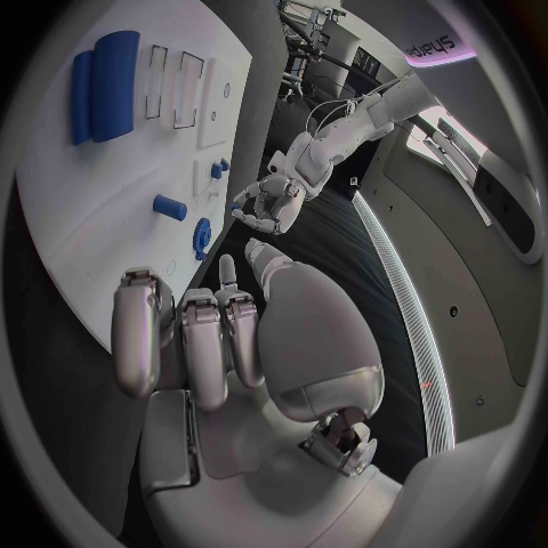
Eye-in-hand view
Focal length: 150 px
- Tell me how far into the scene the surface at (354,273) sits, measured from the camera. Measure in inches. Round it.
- Depth: 51 inches.
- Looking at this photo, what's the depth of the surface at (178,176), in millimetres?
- The surface at (178,176) sits about 176 millimetres away.
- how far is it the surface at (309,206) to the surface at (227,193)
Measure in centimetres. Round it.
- About 157 centimetres, straight-line.
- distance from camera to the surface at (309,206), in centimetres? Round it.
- 179 centimetres.
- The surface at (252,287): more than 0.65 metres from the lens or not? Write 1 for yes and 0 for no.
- 1
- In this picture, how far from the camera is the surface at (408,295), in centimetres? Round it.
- Approximately 111 centimetres.
